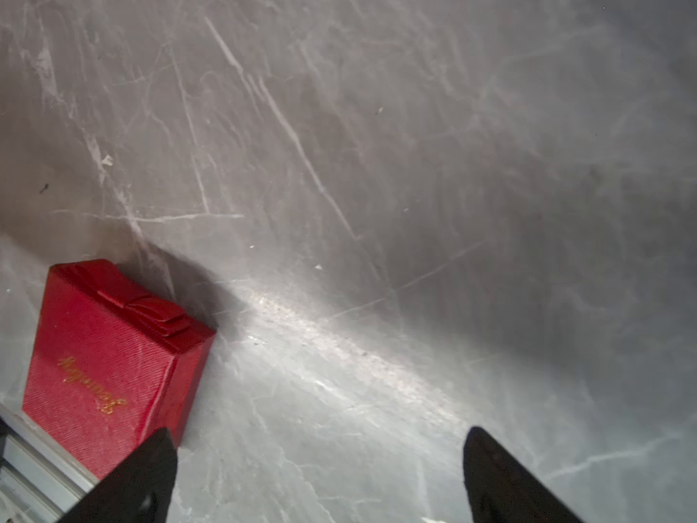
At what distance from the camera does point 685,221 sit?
0.125m

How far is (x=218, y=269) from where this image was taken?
166 millimetres

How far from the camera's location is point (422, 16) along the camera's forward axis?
133 millimetres

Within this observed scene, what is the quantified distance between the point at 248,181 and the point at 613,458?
190 millimetres

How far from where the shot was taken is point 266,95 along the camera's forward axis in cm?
14.9

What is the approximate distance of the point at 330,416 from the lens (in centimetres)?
16.3

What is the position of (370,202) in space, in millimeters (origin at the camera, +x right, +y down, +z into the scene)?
(9, -24, 146)

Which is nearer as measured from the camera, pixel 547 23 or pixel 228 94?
pixel 547 23

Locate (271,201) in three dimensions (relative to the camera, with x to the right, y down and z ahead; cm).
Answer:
(-3.9, -2.7, 15.5)

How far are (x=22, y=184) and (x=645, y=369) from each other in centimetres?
33.7

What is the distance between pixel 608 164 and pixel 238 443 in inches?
8.19

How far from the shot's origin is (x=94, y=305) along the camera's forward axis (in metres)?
0.143

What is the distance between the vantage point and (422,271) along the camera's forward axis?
0.476 feet

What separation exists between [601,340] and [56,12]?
31.0 centimetres

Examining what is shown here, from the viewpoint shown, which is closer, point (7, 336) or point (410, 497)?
point (410, 497)

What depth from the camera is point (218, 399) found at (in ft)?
0.579

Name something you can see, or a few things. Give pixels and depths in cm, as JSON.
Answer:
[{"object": "box", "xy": [106, 359], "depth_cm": 14.4}]
